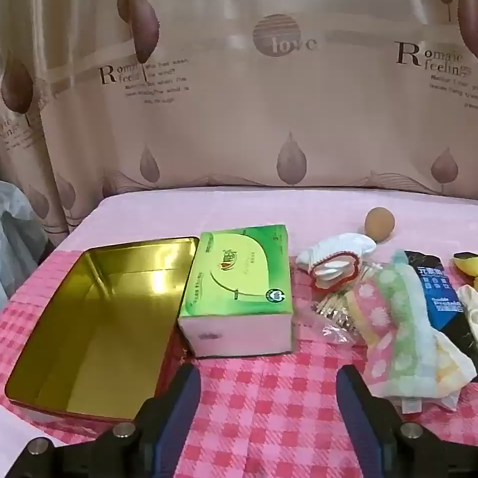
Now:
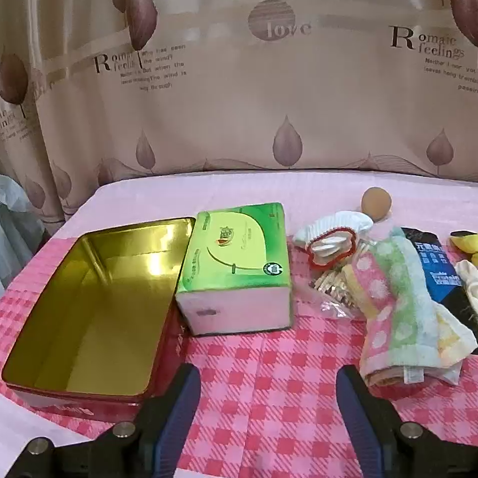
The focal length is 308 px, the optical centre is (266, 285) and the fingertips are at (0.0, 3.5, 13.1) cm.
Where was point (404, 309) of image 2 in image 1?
[404, 339]
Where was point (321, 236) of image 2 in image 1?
[324, 260]
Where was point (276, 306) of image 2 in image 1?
[277, 331]
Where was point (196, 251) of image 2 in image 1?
[199, 275]
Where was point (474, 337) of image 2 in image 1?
[473, 365]
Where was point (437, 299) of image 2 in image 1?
[437, 326]
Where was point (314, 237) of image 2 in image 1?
[317, 261]
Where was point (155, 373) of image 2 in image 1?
[158, 391]
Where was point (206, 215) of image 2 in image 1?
[209, 237]
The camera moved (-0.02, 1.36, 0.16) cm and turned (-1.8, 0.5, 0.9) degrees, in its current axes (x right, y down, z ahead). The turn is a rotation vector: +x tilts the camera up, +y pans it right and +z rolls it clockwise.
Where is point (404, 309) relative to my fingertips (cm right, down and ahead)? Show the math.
Match in image 1: (404, 339)
Lens distortion: too large to triangulate
Depth ≈ 20.4 cm
Right of the camera ≈ 9.9 cm
Down from the camera ≈ 1.7 cm
Offset = (right, down, depth) - fingertips = (9.9, 1.7, 20.4) - (0.0, 3.5, 13.1) = (9.9, -1.8, 7.3) cm
Between the fingers? no
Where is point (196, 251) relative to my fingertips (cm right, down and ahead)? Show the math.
Match in image 1: (199, 275)
Lens distortion: too large to triangulate
Depth ≈ 27.8 cm
Right of the camera ≈ -6.5 cm
Down from the camera ≈ -3.2 cm
Offset = (right, down, depth) - fingertips = (-6.5, -3.2, 27.8) - (0.0, 3.5, 13.1) = (-6.5, -6.7, 14.7) cm
Between the fingers? no
